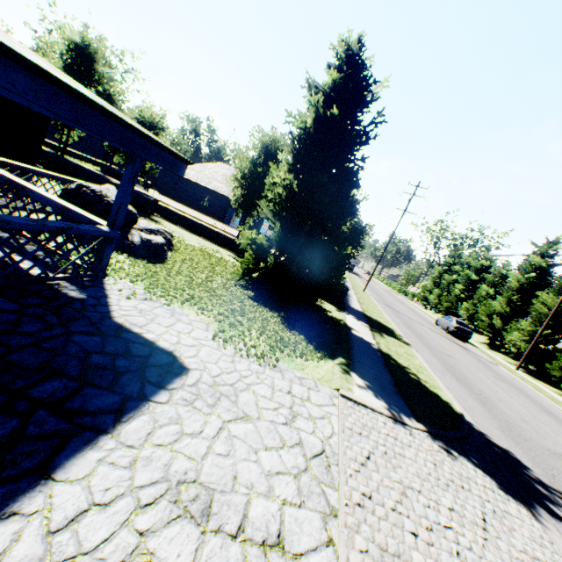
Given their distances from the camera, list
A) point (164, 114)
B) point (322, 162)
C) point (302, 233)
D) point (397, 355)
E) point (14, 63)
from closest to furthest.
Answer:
point (14, 63) < point (302, 233) < point (397, 355) < point (322, 162) < point (164, 114)

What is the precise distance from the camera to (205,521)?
2.38 metres

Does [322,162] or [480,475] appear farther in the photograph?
[322,162]

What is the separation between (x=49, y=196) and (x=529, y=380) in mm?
27313

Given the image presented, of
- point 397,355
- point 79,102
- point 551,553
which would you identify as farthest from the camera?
point 397,355

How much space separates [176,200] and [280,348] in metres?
38.2

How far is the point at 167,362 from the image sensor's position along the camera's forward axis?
4.19m

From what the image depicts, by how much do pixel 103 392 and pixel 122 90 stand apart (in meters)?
24.4

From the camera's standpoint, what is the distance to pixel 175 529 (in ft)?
7.31

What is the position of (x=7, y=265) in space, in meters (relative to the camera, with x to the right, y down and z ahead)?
(-4.68, -0.26, 4.81)

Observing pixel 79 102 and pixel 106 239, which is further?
pixel 106 239

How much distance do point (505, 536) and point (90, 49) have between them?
2968 centimetres

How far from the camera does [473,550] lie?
323cm

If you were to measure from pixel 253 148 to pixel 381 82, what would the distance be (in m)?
8.11

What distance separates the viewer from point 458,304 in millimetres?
38531

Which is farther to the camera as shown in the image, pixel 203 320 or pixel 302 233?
pixel 302 233

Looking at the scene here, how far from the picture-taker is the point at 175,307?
6.11 m

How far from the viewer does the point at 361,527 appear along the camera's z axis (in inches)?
116

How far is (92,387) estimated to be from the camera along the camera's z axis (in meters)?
3.17

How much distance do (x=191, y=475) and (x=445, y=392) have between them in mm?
8201

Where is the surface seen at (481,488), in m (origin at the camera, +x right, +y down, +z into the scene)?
(3.22, 3.34, 4.52)

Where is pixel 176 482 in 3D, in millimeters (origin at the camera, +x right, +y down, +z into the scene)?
(-955, 1849, 2578)

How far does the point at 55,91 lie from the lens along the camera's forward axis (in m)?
3.19
